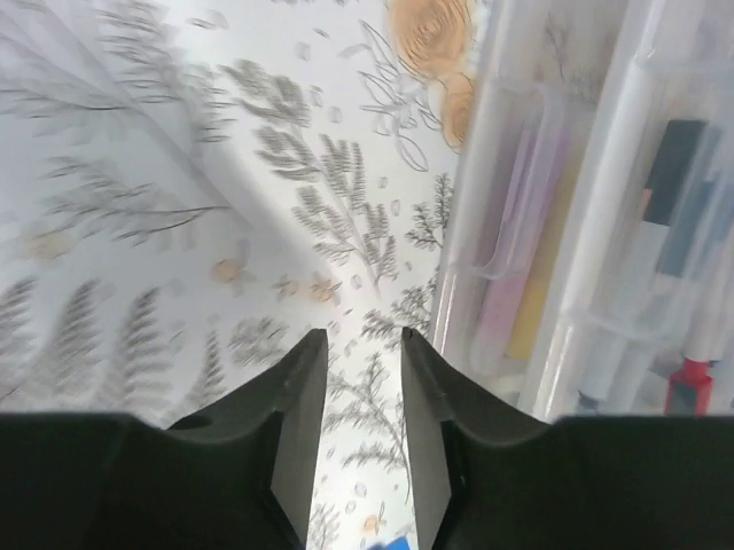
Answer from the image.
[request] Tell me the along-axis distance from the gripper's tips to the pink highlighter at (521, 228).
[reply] 5.5 centimeters
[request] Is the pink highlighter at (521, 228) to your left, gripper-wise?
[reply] No
